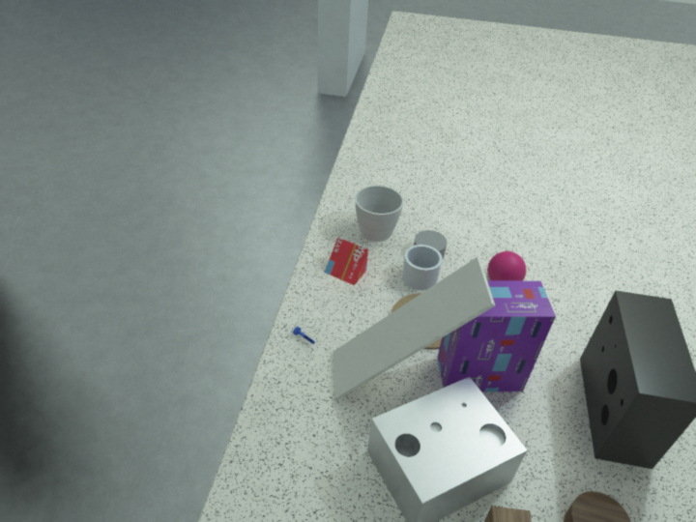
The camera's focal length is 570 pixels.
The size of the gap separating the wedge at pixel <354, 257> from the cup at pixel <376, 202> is 2.2 inches.
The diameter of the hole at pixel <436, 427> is 0.5 inches.
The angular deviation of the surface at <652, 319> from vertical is 90°.
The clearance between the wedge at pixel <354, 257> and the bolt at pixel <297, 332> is 4.6 inches.
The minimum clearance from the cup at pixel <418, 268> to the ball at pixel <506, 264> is 2.8 inches.
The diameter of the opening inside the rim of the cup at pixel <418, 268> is 1.9 inches.
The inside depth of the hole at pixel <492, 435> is 0.3 inches.
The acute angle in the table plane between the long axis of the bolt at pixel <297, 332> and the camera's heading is 53°.
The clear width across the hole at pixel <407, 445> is 1.1 inches.
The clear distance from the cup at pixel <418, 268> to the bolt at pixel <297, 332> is 7.0 inches.
